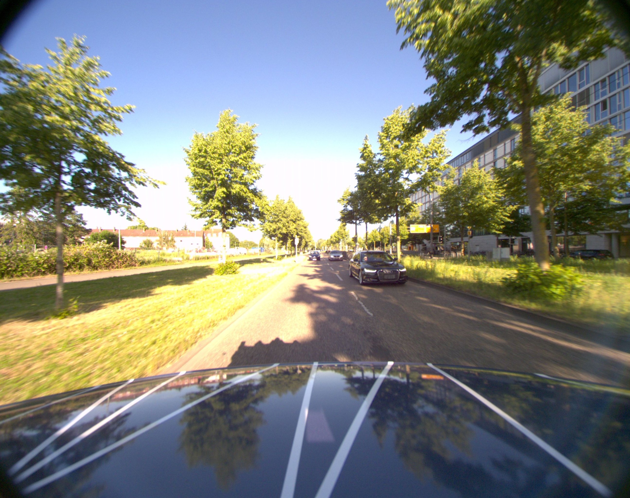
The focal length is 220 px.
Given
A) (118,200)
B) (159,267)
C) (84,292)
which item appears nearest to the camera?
(118,200)

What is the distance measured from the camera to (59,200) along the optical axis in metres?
5.71

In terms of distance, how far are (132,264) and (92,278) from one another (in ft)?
23.3

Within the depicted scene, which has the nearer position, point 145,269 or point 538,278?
point 538,278

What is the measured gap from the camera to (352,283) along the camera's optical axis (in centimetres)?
1072

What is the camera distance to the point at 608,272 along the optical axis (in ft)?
37.2

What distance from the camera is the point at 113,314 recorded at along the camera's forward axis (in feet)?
20.6

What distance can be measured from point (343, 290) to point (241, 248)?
182ft

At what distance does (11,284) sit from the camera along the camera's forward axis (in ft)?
36.9

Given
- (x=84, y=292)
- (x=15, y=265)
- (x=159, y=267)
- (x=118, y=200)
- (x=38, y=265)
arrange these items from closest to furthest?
(x=118, y=200)
(x=84, y=292)
(x=15, y=265)
(x=38, y=265)
(x=159, y=267)

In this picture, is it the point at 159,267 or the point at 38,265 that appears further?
the point at 159,267

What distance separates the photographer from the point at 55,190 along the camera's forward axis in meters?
6.08

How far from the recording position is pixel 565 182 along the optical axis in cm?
1479

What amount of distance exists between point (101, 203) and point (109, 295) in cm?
420

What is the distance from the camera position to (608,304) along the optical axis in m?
5.04

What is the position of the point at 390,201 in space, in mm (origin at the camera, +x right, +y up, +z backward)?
(5022, 3330, -14908)

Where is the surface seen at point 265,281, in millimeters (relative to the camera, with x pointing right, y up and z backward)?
(-2616, -1537, -11372)

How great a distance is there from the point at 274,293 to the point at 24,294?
955 centimetres

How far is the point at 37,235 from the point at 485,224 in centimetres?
9741

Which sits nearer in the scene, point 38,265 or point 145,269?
point 38,265

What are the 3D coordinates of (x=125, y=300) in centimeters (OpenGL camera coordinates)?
(-686, -177, -796)

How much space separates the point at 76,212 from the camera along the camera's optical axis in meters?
5.78

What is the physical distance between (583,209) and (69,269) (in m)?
47.3
